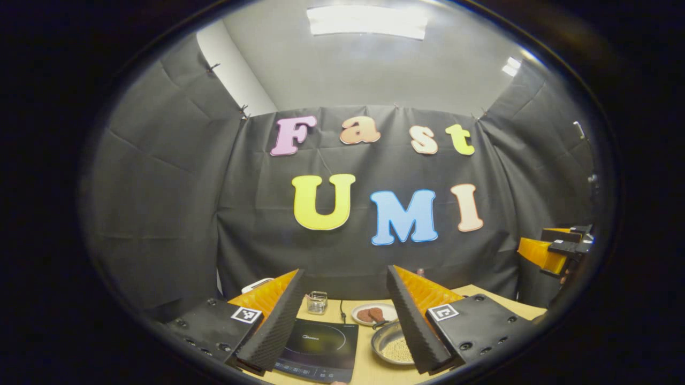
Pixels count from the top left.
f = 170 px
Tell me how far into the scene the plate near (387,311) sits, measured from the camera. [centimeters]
60.1 cm

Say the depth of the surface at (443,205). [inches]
35.6 in

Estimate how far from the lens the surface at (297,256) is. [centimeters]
86.8 cm

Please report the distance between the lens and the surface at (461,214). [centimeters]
86.2 cm

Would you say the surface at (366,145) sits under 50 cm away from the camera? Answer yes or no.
no

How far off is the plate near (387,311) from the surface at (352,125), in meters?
1.352 m

